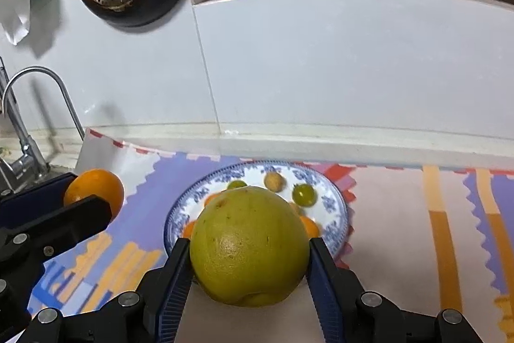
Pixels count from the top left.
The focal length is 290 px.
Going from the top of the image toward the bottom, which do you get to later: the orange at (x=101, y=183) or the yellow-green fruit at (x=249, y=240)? the yellow-green fruit
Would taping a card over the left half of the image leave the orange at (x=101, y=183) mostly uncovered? no
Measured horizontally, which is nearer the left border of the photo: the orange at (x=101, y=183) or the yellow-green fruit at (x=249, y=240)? the orange
